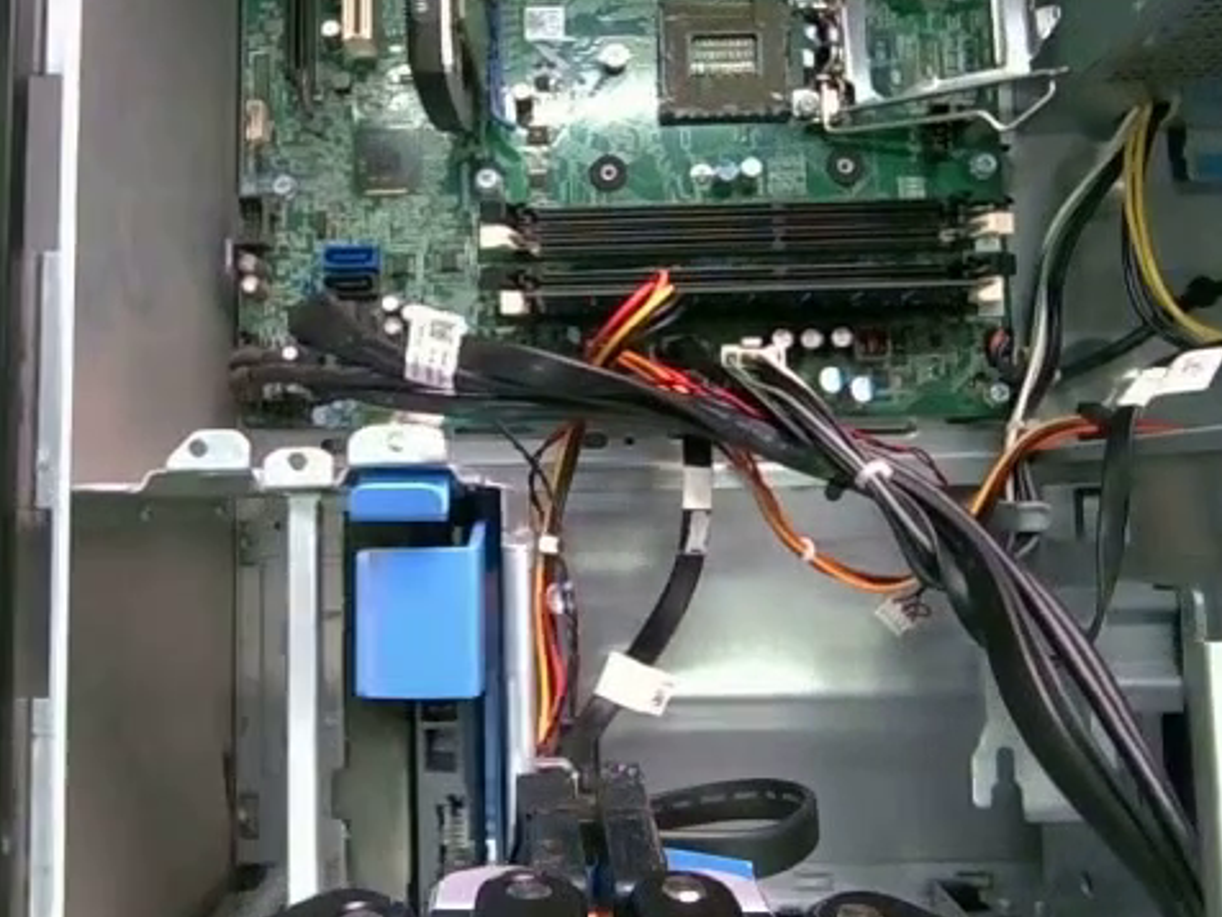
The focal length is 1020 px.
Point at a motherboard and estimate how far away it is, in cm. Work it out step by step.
Position in the image: (581, 42)
Edges: (245, 84), (971, 106)
Size in pixels = √((971 - 245)² + (106 - 84)²) = 726 px
True size ≈ 23.1 cm
Distance from the camera = focal length · true size / size in pixels = 1020 · 23.1 / 726 = 32.5 cm
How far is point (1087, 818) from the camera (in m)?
0.200
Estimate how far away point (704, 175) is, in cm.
32.3
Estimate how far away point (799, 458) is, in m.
0.261
